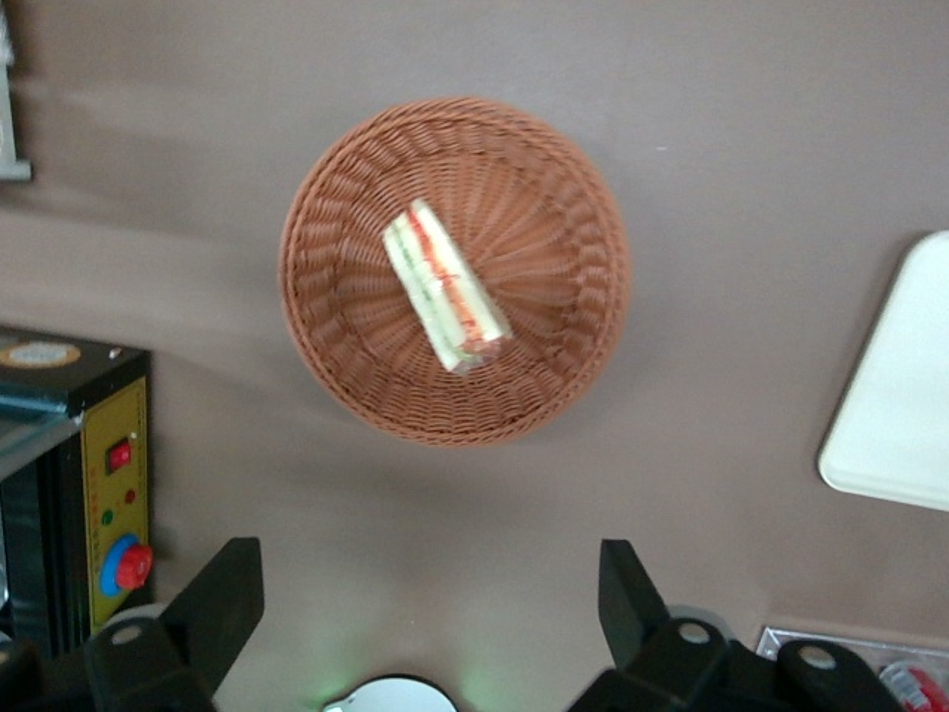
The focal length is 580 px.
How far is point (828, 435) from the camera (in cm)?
57.7
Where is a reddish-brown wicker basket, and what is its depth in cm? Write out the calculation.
Location: (522, 200)
Edge pixels: (280, 272), (629, 272)
Span in pixels = 629 − 280 = 349 px
Actual span ≈ 28.9 cm
Depth = focal length × actual span / span in pixels = 580 × 28.9 / 349 = 48.0 cm
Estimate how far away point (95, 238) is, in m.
0.528
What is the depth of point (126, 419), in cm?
53.1
